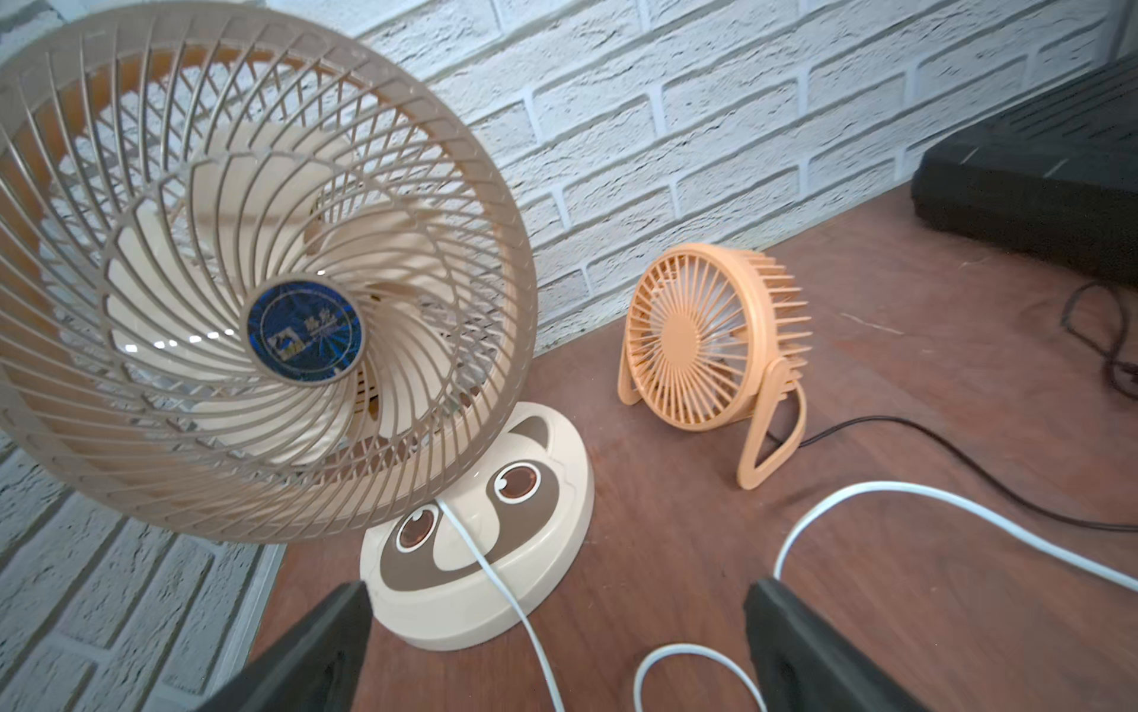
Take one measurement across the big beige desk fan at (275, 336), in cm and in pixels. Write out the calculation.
Actual span ≈ 21.8 cm
Endpoints: (188, 532), (397, 68)
Span in pixels = √((397 - 188)² + (532 - 68)²) = 509 px
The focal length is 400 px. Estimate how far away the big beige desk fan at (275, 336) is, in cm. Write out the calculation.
Depth = focal length × actual span / span in pixels = 400 × 21.8 / 509 = 17.1 cm
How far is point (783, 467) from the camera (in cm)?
28.7
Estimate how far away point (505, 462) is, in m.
0.353
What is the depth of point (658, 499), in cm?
30.2
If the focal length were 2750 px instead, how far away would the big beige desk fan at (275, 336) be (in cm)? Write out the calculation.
Depth = focal length × actual span / span in pixels = 2750 × 21.8 / 509 = 117.8 cm
